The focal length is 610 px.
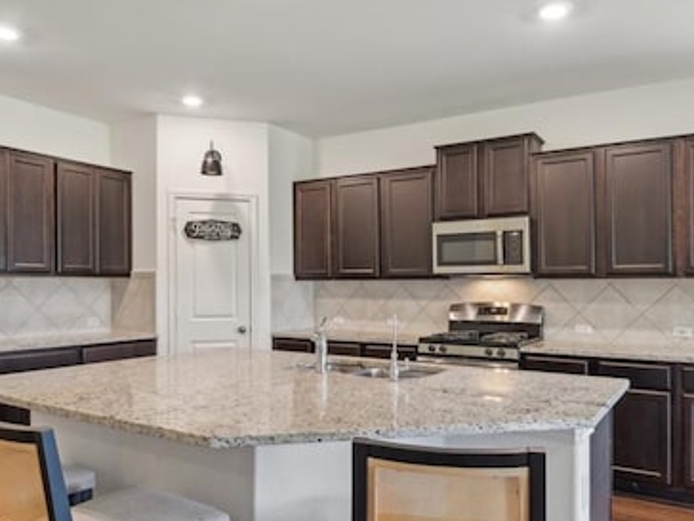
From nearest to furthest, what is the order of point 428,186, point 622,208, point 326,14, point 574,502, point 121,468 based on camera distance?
point 574,502 < point 121,468 < point 326,14 < point 622,208 < point 428,186

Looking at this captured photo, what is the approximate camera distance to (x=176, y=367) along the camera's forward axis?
2879 millimetres

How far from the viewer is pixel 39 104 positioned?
4.85 m

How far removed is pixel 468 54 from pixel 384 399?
96.4 inches

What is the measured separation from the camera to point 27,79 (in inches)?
166

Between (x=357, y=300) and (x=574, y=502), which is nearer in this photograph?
(x=574, y=502)

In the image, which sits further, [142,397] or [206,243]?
[206,243]

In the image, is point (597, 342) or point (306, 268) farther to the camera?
point (306, 268)

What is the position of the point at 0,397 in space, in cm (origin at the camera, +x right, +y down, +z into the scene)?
(-122, 49, 216)

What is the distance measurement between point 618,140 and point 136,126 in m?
3.81

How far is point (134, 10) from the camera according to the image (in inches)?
124

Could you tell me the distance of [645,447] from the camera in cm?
356

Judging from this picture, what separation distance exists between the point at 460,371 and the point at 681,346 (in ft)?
6.71

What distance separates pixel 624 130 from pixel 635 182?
590mm

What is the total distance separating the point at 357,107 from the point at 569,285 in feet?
7.02

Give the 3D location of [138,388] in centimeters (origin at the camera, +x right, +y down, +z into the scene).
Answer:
(-79, 48, 230)

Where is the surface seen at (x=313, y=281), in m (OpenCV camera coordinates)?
(-0.31, 0.21, 5.77)

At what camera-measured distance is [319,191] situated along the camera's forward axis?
17.8ft

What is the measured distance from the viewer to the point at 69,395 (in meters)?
2.13

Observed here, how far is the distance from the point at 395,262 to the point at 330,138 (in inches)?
62.2

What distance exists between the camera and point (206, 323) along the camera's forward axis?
5.01 metres

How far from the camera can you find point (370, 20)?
323 cm

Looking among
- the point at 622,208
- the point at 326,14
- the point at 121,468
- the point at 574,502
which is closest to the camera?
the point at 574,502
